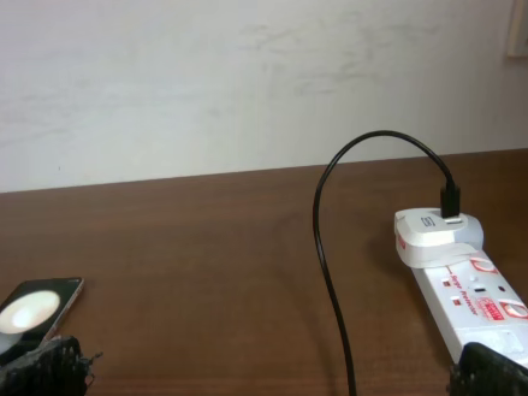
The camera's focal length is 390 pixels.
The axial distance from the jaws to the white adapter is 6 inches.
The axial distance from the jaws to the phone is 8 inches.
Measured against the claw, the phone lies left.
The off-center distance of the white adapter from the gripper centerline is 6 inches to the right.
